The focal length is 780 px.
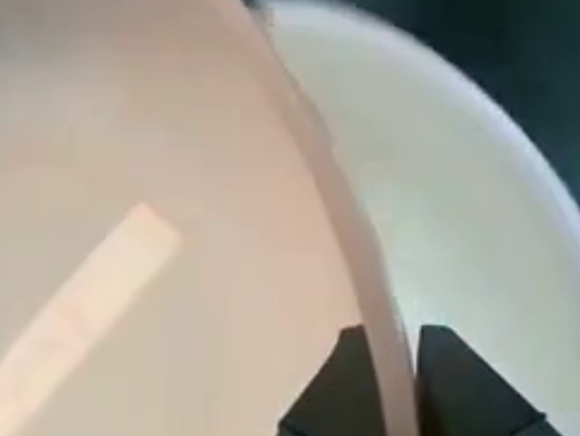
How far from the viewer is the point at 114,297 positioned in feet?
0.507

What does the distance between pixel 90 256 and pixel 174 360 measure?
0.089ft

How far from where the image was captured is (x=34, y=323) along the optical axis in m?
0.159

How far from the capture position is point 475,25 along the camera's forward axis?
0.252 meters

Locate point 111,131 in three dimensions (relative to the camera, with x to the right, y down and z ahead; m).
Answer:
(-0.034, -0.017, 0.150)

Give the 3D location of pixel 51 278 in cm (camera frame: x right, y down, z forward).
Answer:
(-4.9, 1.2, 15.8)

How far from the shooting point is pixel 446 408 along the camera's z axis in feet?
0.254

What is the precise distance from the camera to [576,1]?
0.241 m

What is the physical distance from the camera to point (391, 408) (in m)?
0.081

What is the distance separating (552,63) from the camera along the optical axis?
23.8cm

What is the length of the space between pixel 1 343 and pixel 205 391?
0.153 ft

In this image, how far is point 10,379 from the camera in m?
0.160

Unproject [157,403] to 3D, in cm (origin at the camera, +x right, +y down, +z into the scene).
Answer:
(-2.6, 3.6, 15.1)

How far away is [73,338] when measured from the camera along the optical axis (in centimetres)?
15.7

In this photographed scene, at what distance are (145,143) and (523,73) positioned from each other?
0.139m
